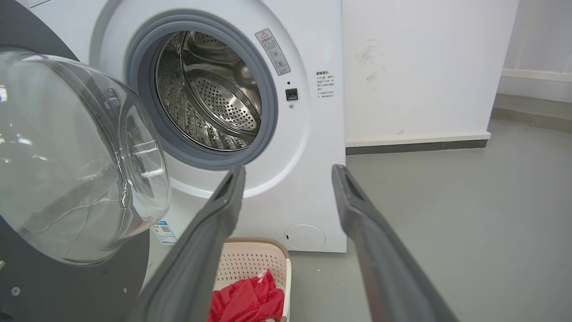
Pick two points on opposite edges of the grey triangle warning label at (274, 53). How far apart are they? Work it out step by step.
Actual size: about 8.1 cm
Edge pixels: (262, 31), (285, 72)
Size in the image = sqrt((285 - 262)^2 + (72 - 31)^2) = 47 px
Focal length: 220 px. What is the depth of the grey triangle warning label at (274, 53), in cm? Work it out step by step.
Depth = focal length * actual size / size in the image = 220 * 8.1 / 47 = 37.9 cm
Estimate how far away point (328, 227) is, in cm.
58.3
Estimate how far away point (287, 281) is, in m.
0.43
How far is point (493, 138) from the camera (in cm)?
103.8
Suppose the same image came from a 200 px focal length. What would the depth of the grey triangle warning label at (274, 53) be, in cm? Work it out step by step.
Depth = focal length * actual size / size in the image = 200 * 8.1 / 47 = 34.5 cm
